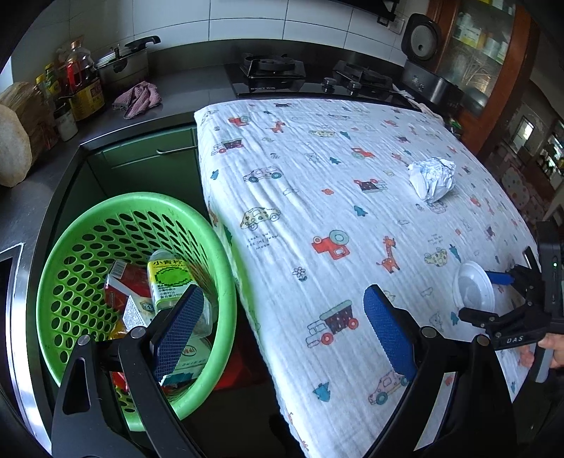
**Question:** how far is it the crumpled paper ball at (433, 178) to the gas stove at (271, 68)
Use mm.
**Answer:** about 608 millimeters

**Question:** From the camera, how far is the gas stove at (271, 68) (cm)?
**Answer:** about 57.9 centimeters

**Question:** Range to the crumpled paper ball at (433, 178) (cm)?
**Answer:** about 27.0 centimeters

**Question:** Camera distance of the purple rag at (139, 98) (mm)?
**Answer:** about 410 millimeters

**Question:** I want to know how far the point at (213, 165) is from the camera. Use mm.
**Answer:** about 292 millimeters

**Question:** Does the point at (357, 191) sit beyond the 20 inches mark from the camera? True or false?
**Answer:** false

